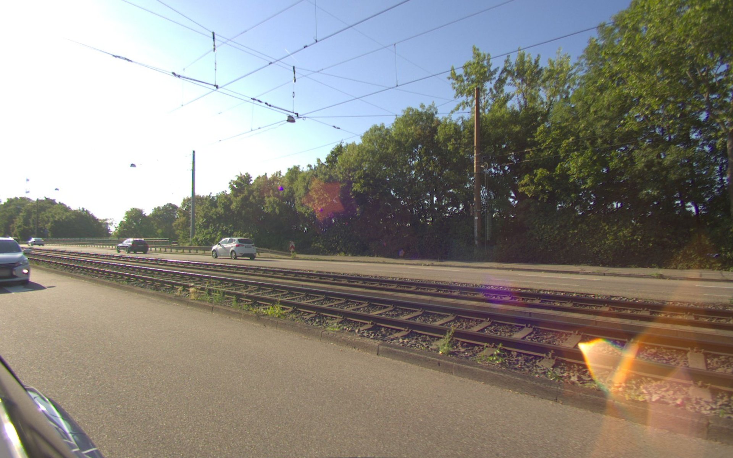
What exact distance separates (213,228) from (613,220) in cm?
3859

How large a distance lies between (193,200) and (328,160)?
786 inches

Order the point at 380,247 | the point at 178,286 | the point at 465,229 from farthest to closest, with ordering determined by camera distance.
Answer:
the point at 380,247 > the point at 465,229 > the point at 178,286

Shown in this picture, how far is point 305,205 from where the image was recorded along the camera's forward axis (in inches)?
1341

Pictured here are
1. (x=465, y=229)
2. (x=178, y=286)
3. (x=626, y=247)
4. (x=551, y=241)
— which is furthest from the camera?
(x=465, y=229)

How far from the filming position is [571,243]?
22.0 meters

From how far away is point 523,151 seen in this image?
86.4ft

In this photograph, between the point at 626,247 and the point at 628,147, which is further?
the point at 628,147

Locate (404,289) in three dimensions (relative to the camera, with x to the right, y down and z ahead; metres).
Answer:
(1.22, 1.69, 10.69)

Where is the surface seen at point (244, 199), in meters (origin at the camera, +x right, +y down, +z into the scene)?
(-12.71, -2.98, 41.81)

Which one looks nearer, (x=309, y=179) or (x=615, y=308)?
(x=615, y=308)

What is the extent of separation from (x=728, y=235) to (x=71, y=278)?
28220 millimetres

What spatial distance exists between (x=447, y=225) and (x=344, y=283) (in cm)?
1884

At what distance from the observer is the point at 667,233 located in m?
19.5

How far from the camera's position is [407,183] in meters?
29.9

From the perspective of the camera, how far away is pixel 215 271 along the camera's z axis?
15168 millimetres

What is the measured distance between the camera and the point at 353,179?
30838 millimetres

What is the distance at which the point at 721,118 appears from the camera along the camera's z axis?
1792 centimetres

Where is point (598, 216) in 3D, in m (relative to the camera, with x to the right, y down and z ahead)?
(16.69, -0.72, 26.76)

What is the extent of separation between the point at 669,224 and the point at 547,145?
24.6ft

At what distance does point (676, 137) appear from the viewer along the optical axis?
948 inches

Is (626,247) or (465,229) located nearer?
(626,247)

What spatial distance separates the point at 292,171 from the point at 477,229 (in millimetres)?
22841
